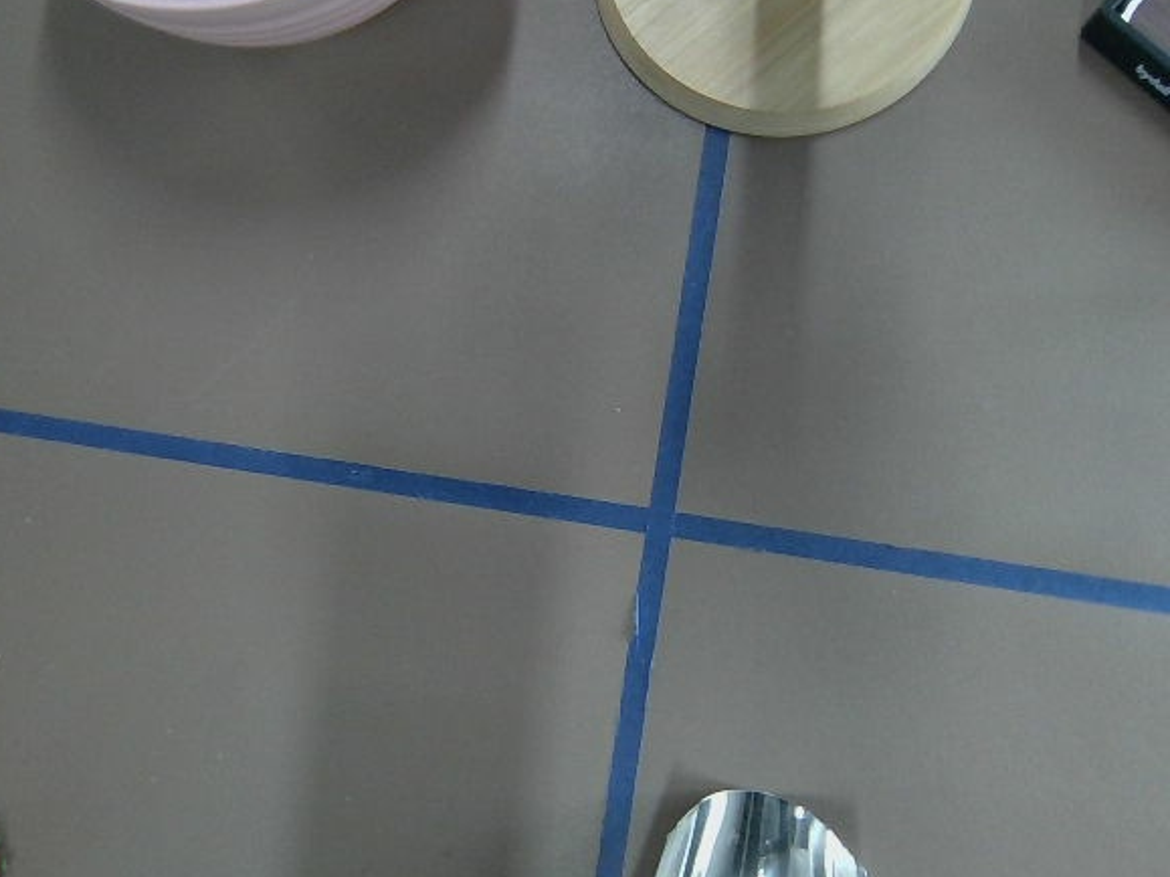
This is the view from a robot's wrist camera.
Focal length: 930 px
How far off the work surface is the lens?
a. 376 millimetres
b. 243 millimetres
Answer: a
